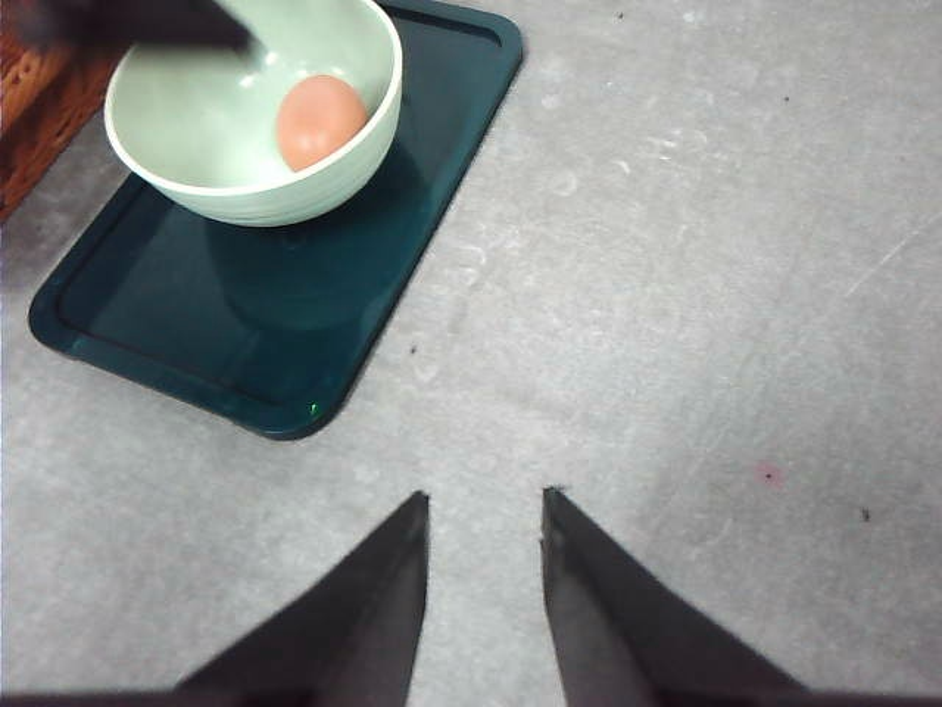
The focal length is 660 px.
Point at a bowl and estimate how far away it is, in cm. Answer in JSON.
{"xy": [192, 114], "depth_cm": 33.2}
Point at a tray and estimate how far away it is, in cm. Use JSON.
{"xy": [253, 324], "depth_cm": 30.8}
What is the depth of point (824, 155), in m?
0.335
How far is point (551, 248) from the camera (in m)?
0.321
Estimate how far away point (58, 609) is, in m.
0.262
